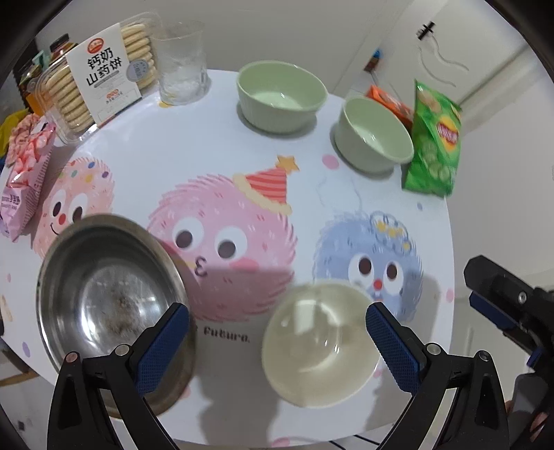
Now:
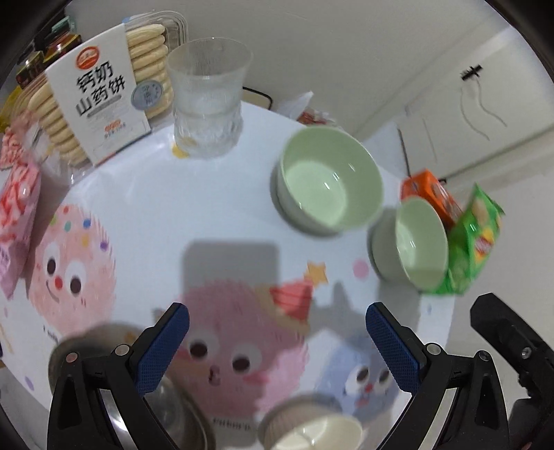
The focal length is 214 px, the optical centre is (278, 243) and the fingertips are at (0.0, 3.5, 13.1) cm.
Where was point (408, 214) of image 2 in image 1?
[358, 111]
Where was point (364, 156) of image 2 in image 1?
[306, 75]
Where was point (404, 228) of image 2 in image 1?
[363, 129]
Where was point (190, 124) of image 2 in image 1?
[172, 78]
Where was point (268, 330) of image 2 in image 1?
[250, 211]
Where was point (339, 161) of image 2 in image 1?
[287, 85]
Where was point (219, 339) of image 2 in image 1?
[203, 225]
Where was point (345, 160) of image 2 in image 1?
[292, 83]
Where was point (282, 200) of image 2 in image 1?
[246, 113]
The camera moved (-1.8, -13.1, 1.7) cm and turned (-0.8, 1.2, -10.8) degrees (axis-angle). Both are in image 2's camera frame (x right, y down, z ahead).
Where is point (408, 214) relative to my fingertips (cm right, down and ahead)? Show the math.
Match in image 1: (358, 111)
Lens distortion: too large to triangulate
Estimated depth ≈ 24.2 cm
Right of the camera ≈ 17.2 cm
Down from the camera ≈ -3.8 cm
Offset = (right, down, depth) - fingertips = (17.2, -3.8, 24.2) - (0.0, 3.5, 13.1) = (17.2, -7.3, 11.1) cm
Would the fingertips close on that exact spot? no
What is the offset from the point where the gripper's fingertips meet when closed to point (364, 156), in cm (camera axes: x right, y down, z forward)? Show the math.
Match in image 1: (306, 75)
Lens distortion: too large to triangulate
Estimated depth ≈ 21.0 cm
Right of the camera ≈ 9.5 cm
Down from the camera ≈ -9.7 cm
Offset = (right, down, depth) - fingertips = (9.5, -9.7, 21.0) - (0.0, 3.5, 13.1) = (9.5, -13.2, 7.9) cm
Would the fingertips close on that exact spot? no
